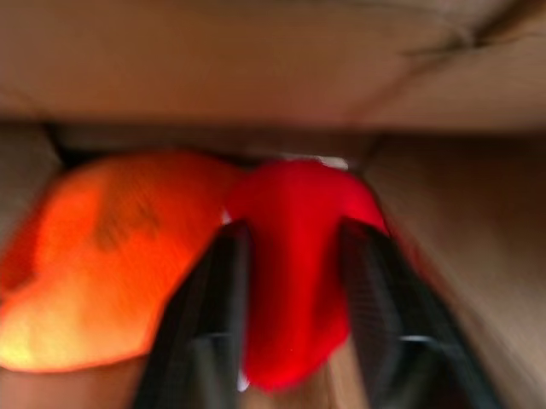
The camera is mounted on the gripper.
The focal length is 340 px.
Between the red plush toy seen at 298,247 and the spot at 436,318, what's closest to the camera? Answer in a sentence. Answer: Of the two, the red plush toy seen at 298,247 and the spot at 436,318, the one nearest the camera is the spot at 436,318.
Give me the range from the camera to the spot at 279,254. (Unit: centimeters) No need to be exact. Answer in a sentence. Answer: Measured from the camera, the spot at 279,254 is 9 cm away.
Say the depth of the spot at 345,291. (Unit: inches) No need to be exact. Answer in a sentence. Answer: The distance from the camera to the spot at 345,291 is 3 in.
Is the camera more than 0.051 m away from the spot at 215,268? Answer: Yes
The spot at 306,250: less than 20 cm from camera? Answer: Yes
